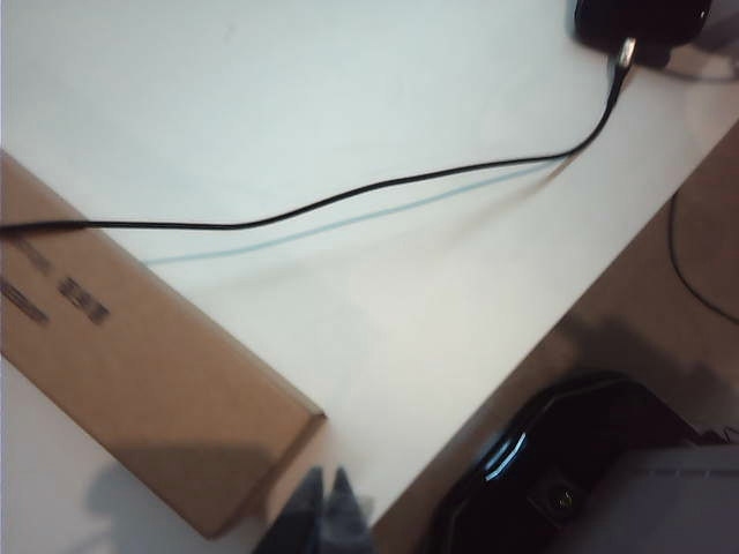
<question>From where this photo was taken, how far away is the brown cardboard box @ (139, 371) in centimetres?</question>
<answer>23.6</answer>
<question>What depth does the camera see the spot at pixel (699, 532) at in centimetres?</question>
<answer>53.0</answer>
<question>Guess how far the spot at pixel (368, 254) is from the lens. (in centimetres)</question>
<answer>32.6</answer>
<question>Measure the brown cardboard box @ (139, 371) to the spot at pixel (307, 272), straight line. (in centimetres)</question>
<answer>11.5</answer>
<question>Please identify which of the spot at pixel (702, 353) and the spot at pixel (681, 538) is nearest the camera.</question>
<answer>spot at pixel (681, 538)</answer>
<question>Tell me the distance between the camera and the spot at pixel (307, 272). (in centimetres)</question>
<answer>32.1</answer>
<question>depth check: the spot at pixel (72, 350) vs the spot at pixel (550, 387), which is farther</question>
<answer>spot at pixel (550, 387)</answer>
